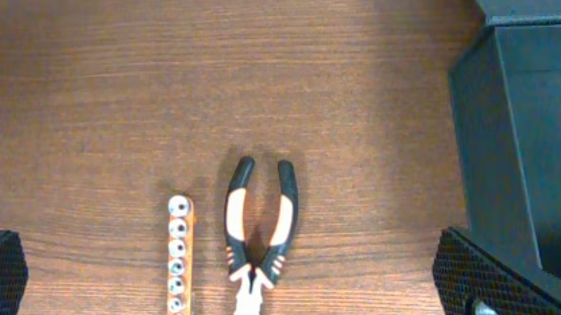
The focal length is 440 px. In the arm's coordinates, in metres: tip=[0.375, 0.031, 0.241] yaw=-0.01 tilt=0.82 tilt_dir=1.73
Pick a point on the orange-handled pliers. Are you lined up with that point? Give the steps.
Orange-handled pliers: pixel (256, 276)
Going straight down, the gripper lands at: (286, 254)
Error right in the image ≈ -0.022 m
Error up in the image ≈ -0.015 m
Image right, in the arm's axes = (cos(yaw), sin(yaw)) = (cos(-0.01), sin(-0.01)) = (1.000, -0.010)
Image up, in the arm's axes = (-sin(yaw), cos(yaw)) = (0.010, 1.000)
Move = error right × image right + error up × image up = -0.022 × (1.000, -0.010) + (-0.015) × (0.010, 1.000) = (-0.022, -0.015) m
Goal = tip + move = (0.375, 0.031) + (-0.022, -0.015) = (0.353, 0.016) m
Length of the move = √((-0.022)² + (-0.015)²) = 0.027 m
Lined up (within 0.02 m)? 0.027 ≥ 0.02, so no
